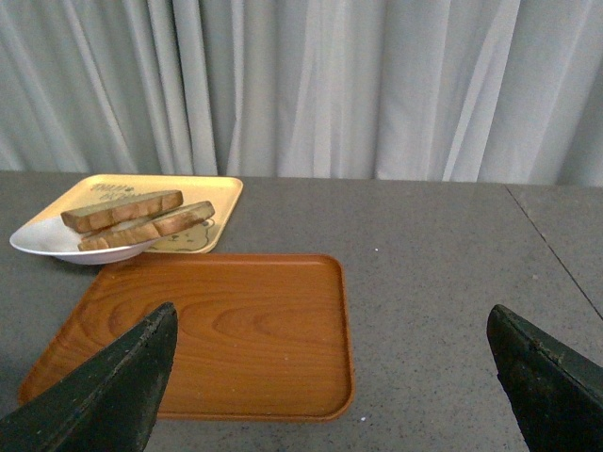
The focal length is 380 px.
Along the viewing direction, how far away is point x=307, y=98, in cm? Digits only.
61
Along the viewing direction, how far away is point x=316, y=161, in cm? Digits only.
69
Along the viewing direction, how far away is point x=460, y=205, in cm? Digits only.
62
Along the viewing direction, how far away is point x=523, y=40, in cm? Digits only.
54
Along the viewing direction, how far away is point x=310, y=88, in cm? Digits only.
60
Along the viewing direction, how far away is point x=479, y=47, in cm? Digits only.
54
